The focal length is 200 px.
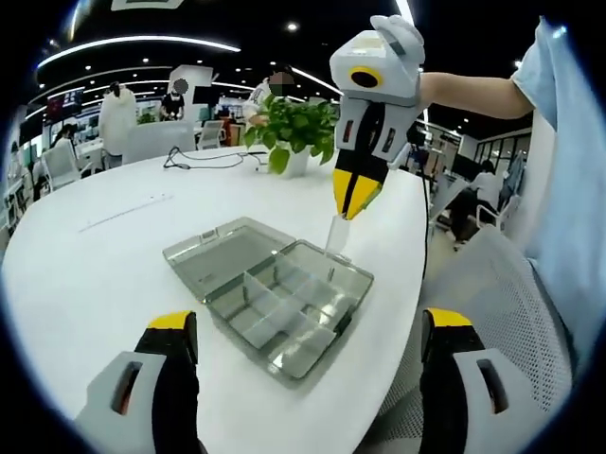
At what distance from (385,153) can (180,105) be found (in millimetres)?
4270

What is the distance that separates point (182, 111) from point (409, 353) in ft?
14.445

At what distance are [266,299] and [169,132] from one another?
44.97 inches

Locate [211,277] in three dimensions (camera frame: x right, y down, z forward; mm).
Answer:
(-111, 60, 206)

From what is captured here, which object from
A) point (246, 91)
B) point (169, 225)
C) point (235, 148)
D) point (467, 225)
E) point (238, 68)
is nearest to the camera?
point (169, 225)

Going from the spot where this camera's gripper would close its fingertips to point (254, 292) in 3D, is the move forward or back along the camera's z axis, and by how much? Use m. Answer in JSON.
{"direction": "forward", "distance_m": 0.084}

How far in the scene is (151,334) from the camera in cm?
5.9

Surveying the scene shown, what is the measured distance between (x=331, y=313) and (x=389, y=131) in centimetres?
21.0

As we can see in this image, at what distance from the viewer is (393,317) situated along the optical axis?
230mm

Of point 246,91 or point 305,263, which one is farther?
point 246,91

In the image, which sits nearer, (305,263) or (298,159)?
(305,263)

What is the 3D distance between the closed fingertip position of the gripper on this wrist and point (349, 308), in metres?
0.080

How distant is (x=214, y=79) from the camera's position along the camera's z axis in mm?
3932

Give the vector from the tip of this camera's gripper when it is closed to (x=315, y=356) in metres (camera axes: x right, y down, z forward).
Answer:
(0.004, 0.074, 0.057)

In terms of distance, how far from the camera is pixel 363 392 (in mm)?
138

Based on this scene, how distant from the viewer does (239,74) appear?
394.2 centimetres

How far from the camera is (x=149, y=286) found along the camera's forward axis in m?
0.192

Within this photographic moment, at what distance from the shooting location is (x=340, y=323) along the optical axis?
0.544ft

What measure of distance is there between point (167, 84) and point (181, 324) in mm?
5975

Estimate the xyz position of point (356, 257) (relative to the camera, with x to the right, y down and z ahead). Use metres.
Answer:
(0.085, 0.055, 0.339)

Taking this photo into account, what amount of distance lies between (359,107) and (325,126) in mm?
486

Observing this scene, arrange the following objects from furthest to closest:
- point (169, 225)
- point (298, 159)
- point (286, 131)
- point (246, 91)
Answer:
1. point (246, 91)
2. point (298, 159)
3. point (286, 131)
4. point (169, 225)

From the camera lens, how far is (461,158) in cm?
275.1

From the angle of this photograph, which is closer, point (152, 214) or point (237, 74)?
point (152, 214)

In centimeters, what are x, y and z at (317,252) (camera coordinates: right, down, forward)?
(1.3, 3.5, 26.5)

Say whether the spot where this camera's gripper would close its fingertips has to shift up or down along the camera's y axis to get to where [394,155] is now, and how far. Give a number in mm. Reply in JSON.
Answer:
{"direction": "up", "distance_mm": 122}

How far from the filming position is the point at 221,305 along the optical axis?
180 mm
